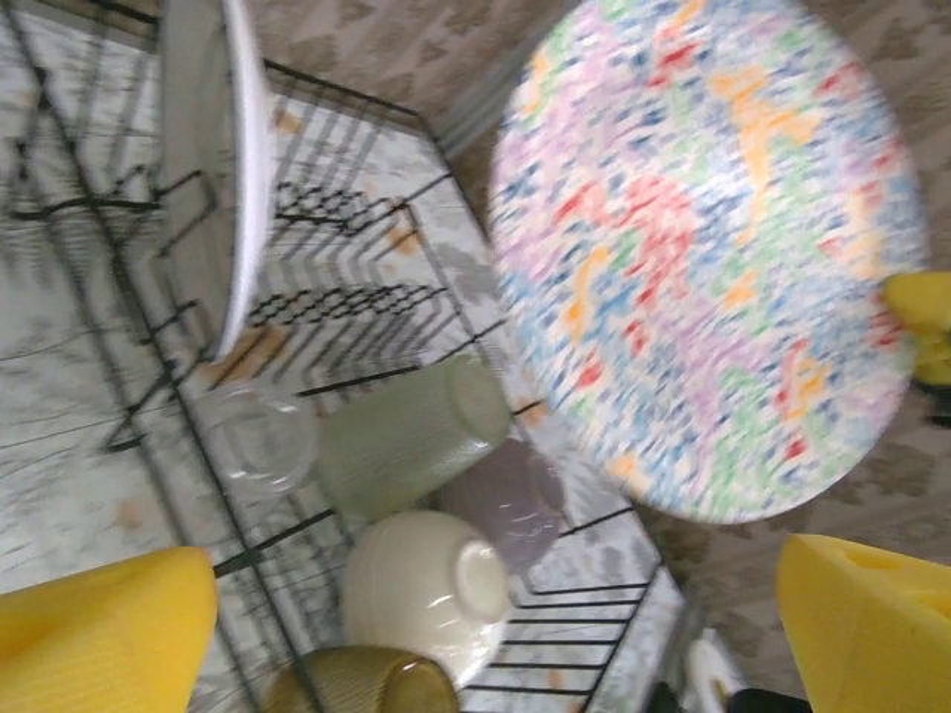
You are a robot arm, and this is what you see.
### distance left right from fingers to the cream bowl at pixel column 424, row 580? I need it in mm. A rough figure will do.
Left by 34 mm

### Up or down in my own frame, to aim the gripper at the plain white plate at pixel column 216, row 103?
Up

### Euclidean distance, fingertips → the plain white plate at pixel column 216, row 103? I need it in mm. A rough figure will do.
297 mm

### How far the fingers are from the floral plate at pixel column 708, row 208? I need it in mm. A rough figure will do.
232 mm

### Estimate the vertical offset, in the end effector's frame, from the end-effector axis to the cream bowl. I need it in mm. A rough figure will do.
Down by 183 mm

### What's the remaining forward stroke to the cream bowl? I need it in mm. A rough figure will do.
169 mm

